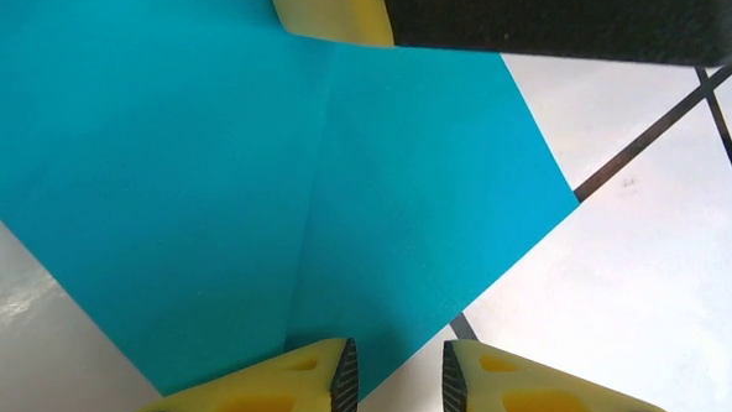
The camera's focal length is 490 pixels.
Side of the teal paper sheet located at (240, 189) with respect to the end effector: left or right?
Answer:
left
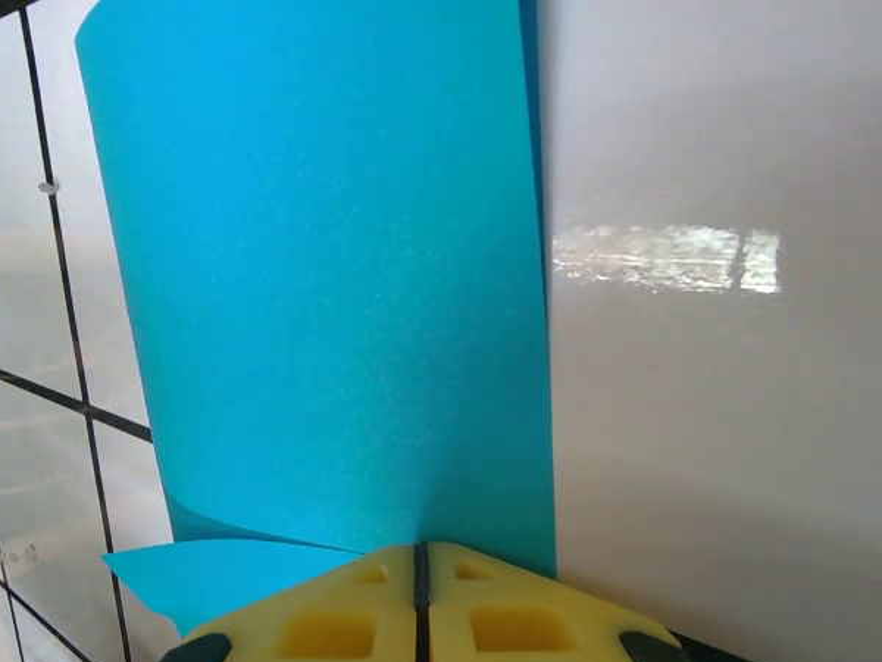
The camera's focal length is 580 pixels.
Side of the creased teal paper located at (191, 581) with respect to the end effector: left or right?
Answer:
left
